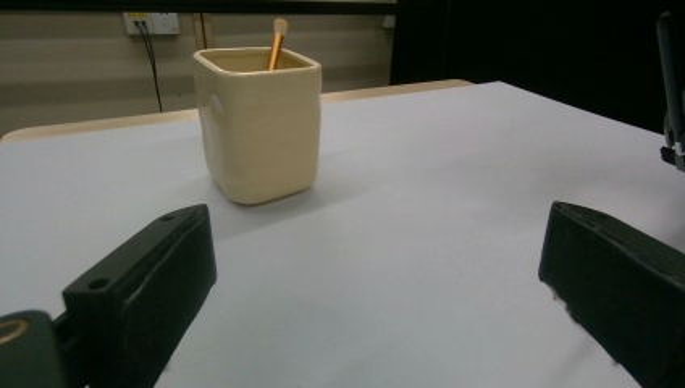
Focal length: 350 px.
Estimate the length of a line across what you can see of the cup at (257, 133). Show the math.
Actual size ≈ 13.6 cm
Opposite edges: (257, 47), (257, 202)
Size in the image = 202 - 47 = 155 px
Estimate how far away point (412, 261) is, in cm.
25.4
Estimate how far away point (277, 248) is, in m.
0.25
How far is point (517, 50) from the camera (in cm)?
120.0
